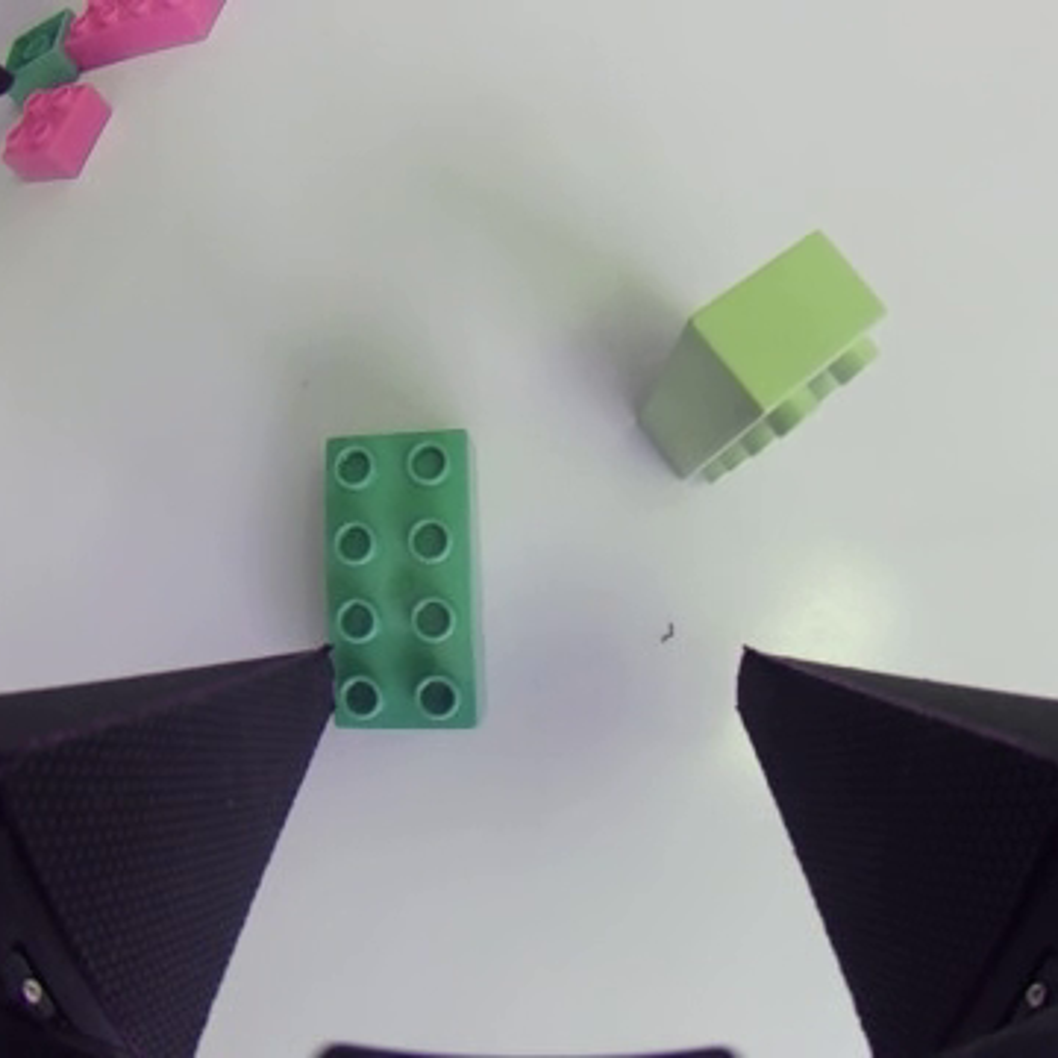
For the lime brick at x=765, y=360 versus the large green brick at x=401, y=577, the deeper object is the large green brick.
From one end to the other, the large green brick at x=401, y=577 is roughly 6.1 centimetres.
